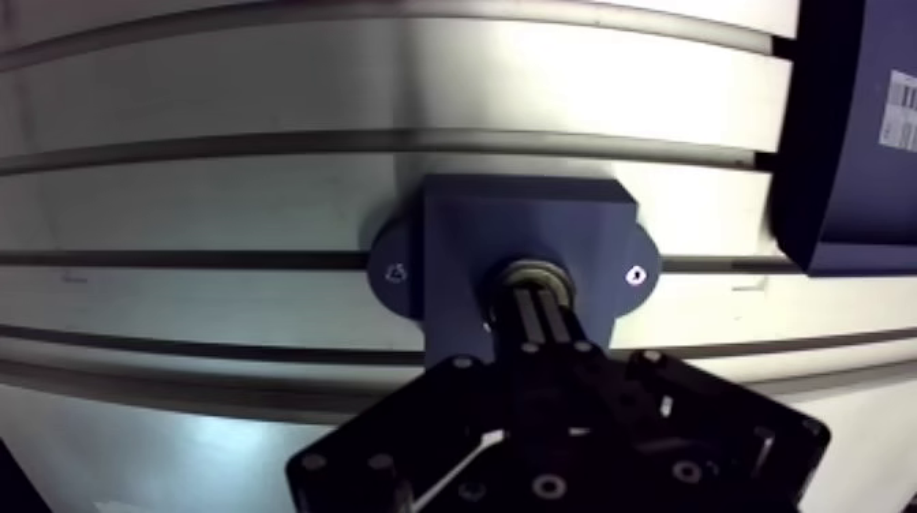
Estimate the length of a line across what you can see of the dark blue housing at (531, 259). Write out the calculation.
True size ~ 11.6 cm
Opposite edges: (367, 278), (655, 245)
Size in the image = sqrt((655 - 367)**2 + (278 - 245)**2) = 290 px
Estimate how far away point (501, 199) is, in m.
0.174
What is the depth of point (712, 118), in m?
0.180
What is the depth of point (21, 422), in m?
0.252
